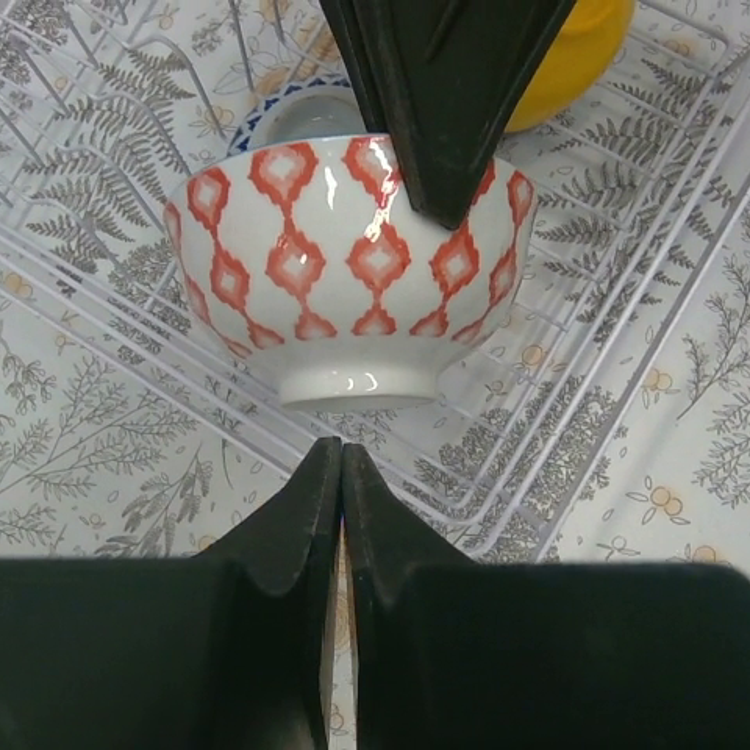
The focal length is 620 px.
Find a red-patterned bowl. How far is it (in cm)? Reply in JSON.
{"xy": [344, 292], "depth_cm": 15.0}
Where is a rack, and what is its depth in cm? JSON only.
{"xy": [89, 105], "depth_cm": 36.4}
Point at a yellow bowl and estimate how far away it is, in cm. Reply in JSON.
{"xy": [589, 38], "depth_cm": 24.9}
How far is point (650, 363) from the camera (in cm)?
30.8
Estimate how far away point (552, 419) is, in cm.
31.9
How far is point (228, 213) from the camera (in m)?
0.154
